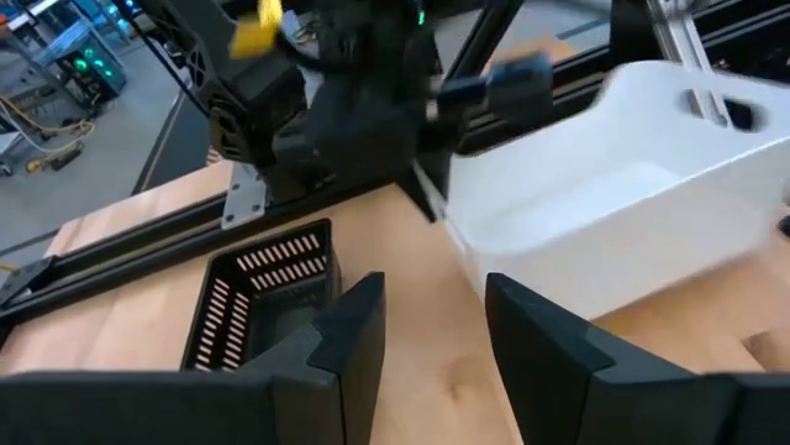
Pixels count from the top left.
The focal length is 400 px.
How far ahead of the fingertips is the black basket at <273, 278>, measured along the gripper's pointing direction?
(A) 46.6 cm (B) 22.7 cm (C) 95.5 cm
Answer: (B) 22.7 cm
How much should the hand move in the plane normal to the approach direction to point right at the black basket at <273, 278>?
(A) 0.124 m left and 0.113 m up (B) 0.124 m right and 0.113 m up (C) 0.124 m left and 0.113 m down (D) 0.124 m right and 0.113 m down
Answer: (C) 0.124 m left and 0.113 m down
